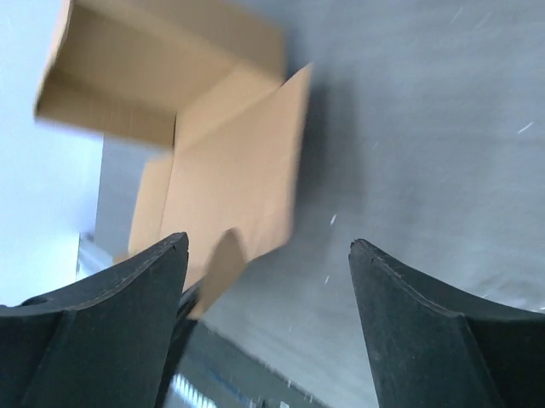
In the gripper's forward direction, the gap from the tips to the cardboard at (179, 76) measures 293 mm.
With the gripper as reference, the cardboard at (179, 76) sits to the left.
